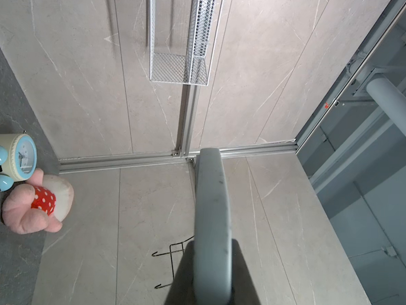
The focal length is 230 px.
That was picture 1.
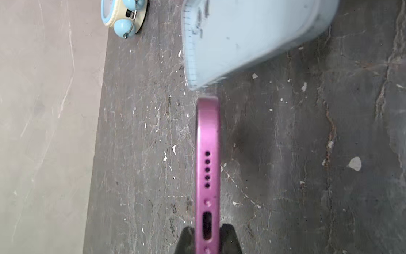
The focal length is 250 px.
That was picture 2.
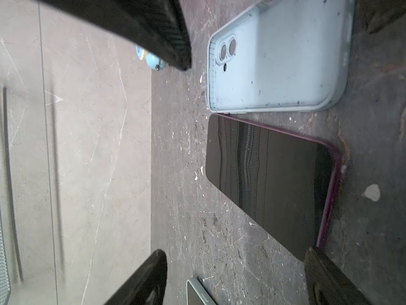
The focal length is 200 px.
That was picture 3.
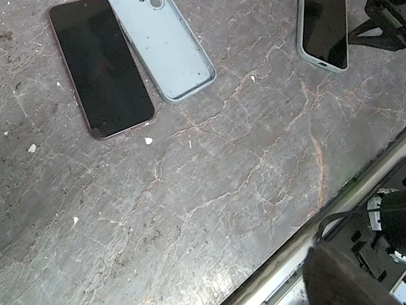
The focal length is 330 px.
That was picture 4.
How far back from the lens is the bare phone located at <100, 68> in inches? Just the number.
13
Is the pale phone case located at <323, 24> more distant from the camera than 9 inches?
Yep
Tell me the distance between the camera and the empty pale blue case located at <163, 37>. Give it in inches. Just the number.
15
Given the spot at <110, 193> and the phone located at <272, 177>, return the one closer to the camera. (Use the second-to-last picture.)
phone located at <272, 177>
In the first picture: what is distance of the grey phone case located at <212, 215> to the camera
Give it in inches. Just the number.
3
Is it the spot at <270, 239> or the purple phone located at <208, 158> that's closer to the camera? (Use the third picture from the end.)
purple phone located at <208, 158>
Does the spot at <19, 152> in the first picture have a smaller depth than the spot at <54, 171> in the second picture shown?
Yep
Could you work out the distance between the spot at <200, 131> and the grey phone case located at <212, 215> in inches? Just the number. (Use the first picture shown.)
30
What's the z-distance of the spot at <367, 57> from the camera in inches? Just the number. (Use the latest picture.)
20
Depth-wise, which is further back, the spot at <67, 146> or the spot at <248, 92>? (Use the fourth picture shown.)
spot at <248, 92>
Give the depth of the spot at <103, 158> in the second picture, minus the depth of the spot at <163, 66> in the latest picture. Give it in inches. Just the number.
6
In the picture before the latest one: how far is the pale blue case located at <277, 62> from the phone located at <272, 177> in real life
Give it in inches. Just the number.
3
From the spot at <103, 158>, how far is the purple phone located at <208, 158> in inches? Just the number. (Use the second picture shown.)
19
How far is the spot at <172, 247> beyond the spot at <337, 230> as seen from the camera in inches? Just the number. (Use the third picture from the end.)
6
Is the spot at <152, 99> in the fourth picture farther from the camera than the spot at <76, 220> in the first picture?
Nope
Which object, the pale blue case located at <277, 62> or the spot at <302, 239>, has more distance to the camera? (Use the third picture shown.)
pale blue case located at <277, 62>
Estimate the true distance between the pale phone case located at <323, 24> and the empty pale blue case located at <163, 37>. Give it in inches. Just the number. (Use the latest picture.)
10
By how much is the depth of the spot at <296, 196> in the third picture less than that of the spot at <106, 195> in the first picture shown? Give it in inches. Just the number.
27
